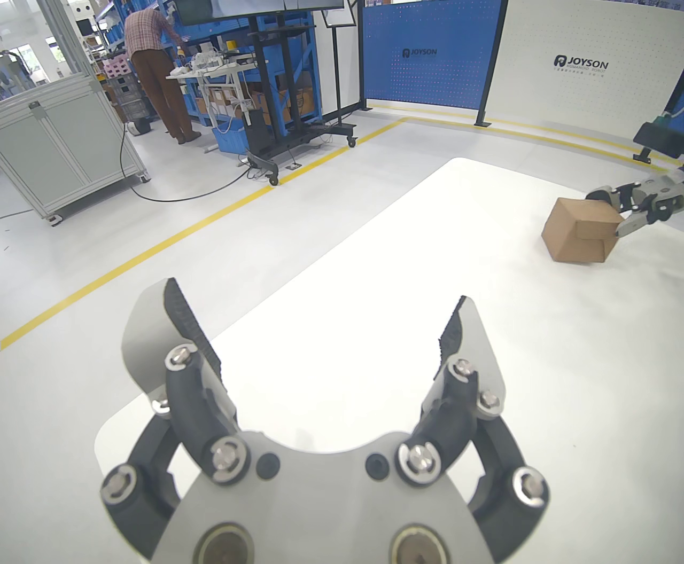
closer one (pixel (x=353, y=227), pixel (x=354, y=106)): Pixel (x=353, y=227)
nearer to lens (pixel (x=418, y=18) / pixel (x=485, y=356)): Pixel (x=485, y=356)
depth of pixel (x=595, y=371): 0.31 m
range to pixel (x=255, y=352): 0.35 m
